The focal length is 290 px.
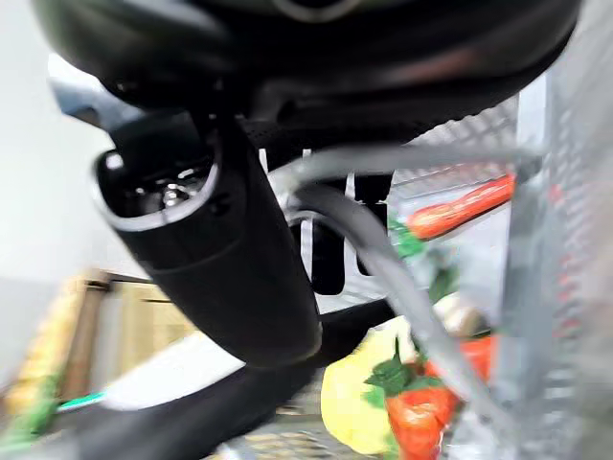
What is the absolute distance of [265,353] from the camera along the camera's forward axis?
8.8 cm

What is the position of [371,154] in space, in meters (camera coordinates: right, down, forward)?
(0.019, -0.024, 0.082)

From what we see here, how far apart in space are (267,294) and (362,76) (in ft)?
0.166

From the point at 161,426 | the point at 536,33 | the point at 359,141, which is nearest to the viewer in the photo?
the point at 536,33

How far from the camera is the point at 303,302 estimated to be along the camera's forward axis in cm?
8.1

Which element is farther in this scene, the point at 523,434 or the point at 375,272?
the point at 523,434

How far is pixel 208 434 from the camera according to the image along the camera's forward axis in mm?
129

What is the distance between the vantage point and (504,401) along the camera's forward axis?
0.527 feet

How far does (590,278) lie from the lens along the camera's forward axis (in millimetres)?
210

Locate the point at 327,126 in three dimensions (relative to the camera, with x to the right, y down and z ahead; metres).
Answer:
(0.005, -0.024, 0.060)

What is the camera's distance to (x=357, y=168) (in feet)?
0.273

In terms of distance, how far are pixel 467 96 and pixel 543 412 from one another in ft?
0.632

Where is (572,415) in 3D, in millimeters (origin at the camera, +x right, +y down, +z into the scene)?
(166, 109, 176)

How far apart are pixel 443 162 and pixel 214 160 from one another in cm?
8.0

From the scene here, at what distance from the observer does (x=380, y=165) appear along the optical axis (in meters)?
0.084

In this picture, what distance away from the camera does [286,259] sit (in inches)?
2.78

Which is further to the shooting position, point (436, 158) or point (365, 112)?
point (436, 158)

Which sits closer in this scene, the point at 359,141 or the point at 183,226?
the point at 183,226

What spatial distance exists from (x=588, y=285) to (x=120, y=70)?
0.293 m

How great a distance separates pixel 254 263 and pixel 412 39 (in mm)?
49

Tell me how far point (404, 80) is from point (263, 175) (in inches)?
1.26

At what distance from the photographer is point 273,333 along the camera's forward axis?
82mm

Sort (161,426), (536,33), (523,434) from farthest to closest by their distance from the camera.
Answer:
(523,434)
(161,426)
(536,33)
